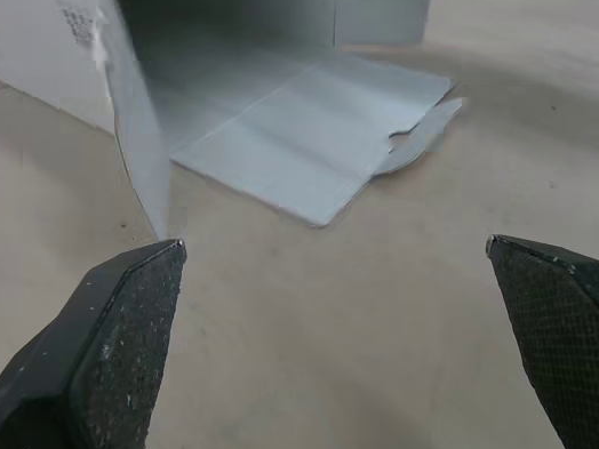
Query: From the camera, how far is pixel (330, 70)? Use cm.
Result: about 26.6 cm
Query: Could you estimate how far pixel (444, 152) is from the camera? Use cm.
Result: about 20.9 cm
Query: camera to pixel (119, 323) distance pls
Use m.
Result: about 0.068 m
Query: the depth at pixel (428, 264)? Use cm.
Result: about 16.0 cm
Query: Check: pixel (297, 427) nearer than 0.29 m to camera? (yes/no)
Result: yes
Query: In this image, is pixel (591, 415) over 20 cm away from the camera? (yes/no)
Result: no
